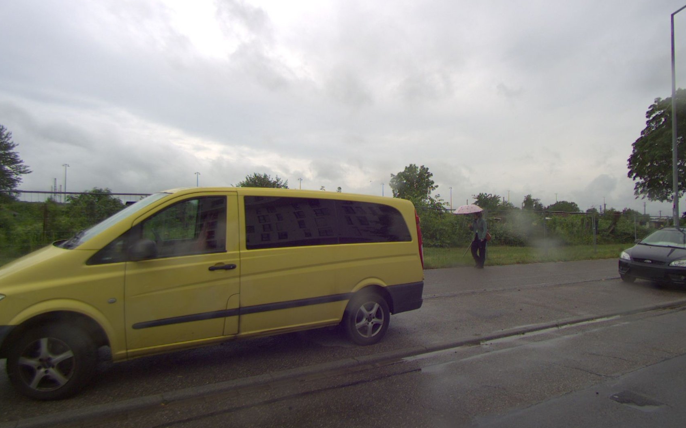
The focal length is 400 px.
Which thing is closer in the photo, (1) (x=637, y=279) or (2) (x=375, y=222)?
(2) (x=375, y=222)

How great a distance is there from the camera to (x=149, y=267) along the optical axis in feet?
12.4

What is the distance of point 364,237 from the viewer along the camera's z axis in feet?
16.6

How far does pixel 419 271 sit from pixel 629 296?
610 centimetres

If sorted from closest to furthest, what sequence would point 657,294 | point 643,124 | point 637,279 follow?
point 657,294 → point 637,279 → point 643,124

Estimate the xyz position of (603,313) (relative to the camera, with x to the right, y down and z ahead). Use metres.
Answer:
(4.58, 1.67, 6.87)

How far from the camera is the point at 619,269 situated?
9981 millimetres

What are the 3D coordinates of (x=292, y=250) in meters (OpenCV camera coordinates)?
(-0.56, 0.40, 4.50)

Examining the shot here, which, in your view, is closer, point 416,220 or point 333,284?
point 333,284

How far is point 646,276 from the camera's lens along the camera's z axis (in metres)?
9.55

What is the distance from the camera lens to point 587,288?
9241mm

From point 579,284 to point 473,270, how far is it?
8.90 feet

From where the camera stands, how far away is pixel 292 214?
4.53 metres

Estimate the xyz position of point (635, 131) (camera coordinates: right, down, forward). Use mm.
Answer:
(32043, -8702, 42769)

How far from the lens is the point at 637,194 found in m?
47.2

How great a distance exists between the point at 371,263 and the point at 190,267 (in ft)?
6.98

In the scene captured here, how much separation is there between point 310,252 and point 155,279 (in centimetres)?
160

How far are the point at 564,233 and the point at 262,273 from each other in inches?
1274

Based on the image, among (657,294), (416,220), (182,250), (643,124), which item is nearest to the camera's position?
(182,250)

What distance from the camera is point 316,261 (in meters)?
4.63

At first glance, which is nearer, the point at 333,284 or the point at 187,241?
the point at 187,241

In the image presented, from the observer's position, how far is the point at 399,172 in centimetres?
7855

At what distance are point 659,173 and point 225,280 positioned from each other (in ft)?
191
